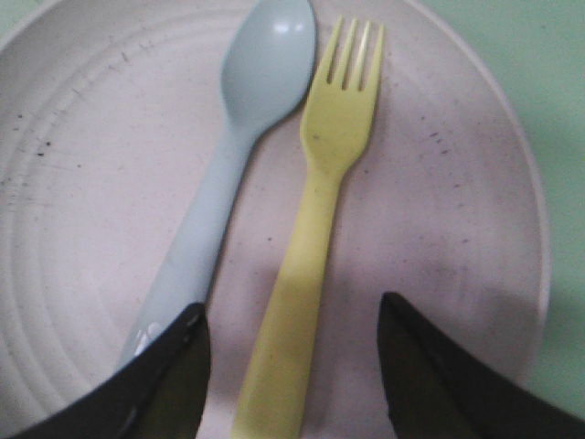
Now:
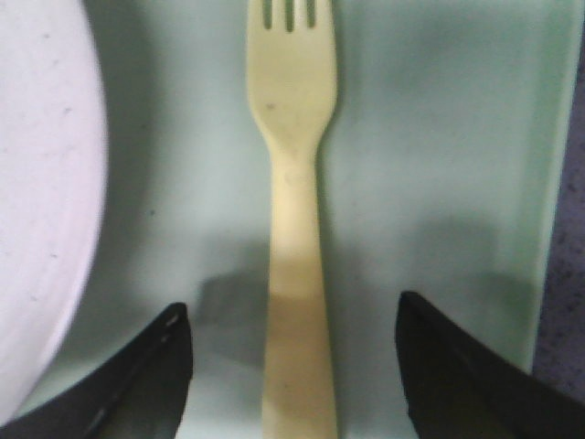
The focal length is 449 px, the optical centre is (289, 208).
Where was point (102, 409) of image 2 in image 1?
on the gripper
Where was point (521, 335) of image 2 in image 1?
out of view
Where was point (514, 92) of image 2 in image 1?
out of view
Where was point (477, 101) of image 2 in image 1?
out of view
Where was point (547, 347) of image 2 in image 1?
out of view
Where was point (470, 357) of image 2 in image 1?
on the gripper
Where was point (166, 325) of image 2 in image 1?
on the gripper
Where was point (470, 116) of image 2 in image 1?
out of view
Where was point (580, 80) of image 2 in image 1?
out of view
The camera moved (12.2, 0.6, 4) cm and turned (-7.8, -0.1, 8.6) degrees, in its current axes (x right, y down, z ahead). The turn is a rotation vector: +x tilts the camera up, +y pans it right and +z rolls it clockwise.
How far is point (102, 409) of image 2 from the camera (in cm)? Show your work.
Same point in image 1: it moves with the camera, so can't triangulate
Depth by eye ~ 7.0 cm
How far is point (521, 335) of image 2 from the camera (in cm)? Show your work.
Same point in image 1: out of view, so can't triangulate
Depth by eye ~ 13.2 cm
